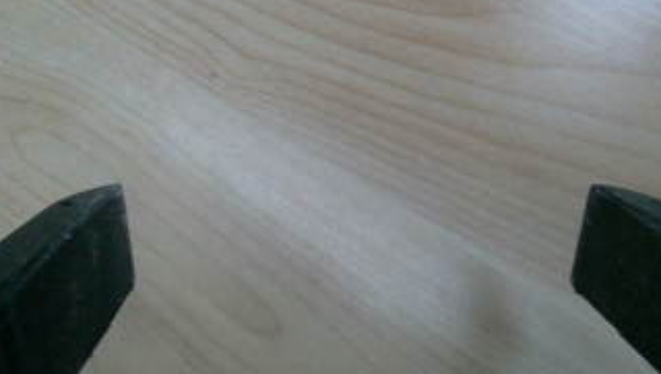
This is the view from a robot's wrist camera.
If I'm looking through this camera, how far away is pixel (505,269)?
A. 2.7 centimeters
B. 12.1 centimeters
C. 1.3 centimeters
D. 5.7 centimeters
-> B.
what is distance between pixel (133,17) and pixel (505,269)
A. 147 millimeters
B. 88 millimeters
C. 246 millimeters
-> A.
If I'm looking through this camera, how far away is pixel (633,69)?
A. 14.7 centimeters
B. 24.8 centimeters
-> A.
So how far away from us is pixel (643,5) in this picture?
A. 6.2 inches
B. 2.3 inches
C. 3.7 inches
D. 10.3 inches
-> A.
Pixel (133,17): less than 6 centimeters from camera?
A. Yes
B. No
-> B.
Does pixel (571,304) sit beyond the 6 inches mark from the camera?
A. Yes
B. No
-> B.
